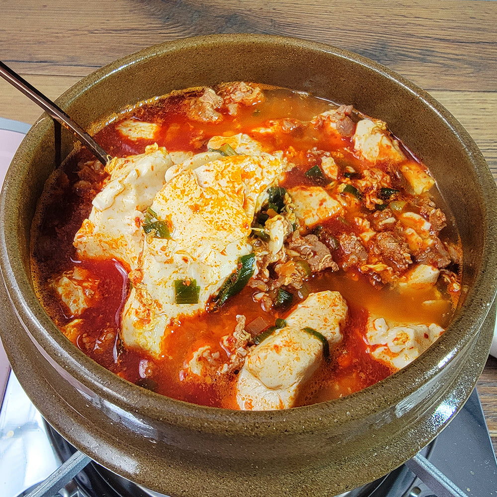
[INFO] longest side of the chopped green onion located at (236, 280): 0.03 metres
[INFO] est. length of the soft tofu chunk located at (196, 241): 0.09 metres
[INFO] measured depth of the soft tofu chunk located at (196, 241): 0.34 metres
